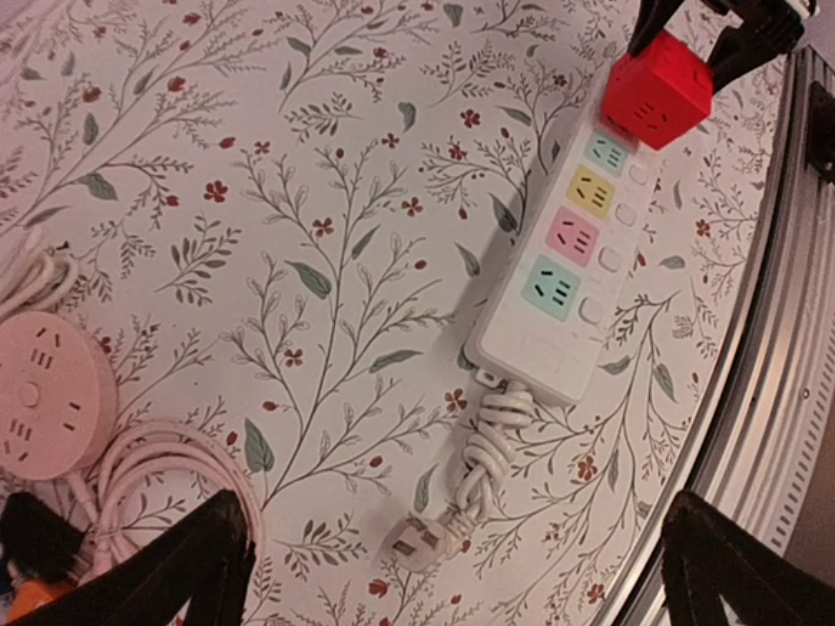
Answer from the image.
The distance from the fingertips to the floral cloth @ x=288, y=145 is 0.295 m.
